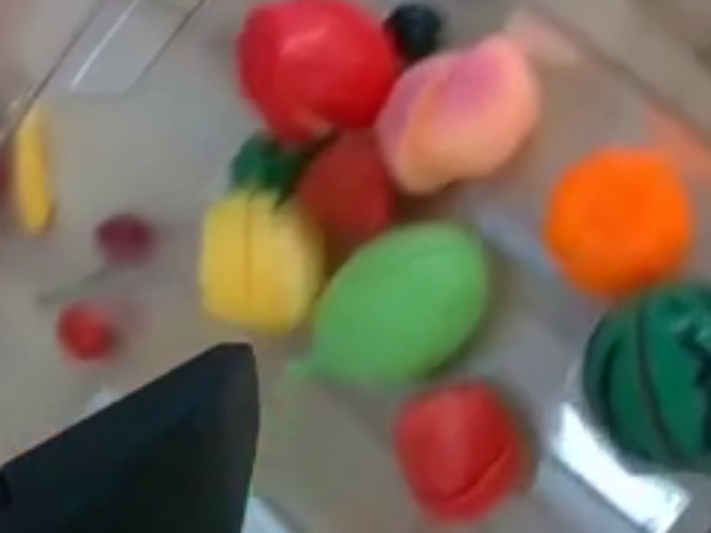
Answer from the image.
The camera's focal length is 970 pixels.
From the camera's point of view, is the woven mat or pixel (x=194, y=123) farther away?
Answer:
I don't see any woven mat in this image.
Locate a striped watermelon ball and estimate the distance from the camera (cm).
Answer:
(x=685, y=373), 28.1 centimeters
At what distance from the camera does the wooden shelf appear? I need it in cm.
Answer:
I can't find the wooden shelf in this picture.
